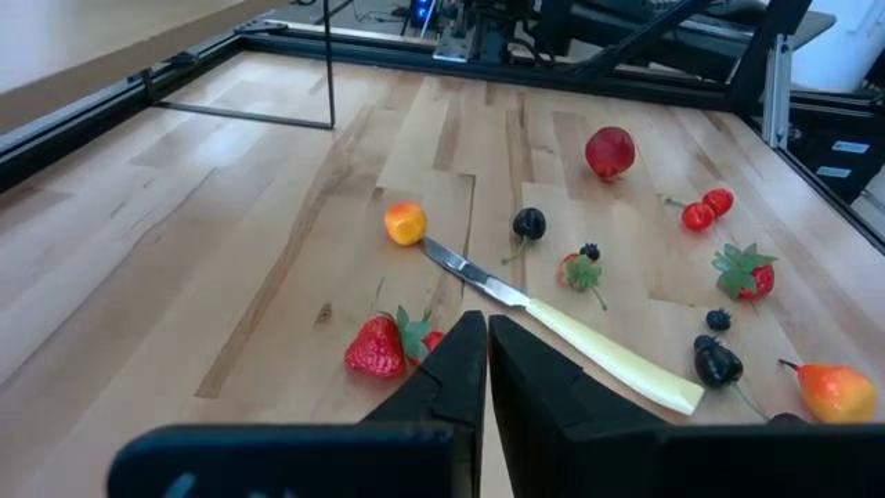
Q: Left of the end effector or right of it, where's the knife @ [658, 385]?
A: right
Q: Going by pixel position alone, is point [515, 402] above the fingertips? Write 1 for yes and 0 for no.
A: 0
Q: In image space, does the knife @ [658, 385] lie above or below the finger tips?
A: below
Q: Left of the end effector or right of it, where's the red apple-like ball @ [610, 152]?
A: right
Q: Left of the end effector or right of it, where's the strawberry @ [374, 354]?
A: left
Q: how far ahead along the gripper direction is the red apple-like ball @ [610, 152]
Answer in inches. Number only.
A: 13.4
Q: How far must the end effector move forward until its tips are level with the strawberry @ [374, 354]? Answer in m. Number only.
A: 0.106
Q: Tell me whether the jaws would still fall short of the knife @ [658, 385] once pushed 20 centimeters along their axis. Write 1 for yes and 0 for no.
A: 0
